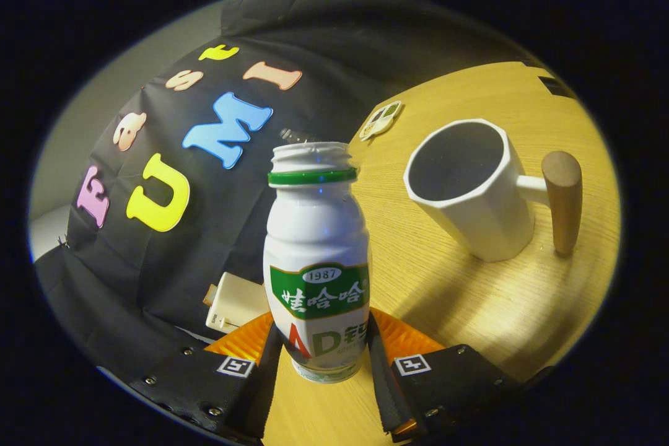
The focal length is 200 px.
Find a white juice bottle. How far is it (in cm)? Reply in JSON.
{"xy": [318, 261], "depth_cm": 8.0}
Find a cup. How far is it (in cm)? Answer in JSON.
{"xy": [469, 184], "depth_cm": 14.5}
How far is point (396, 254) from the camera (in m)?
0.244
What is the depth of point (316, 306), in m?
0.086
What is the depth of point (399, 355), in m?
0.075
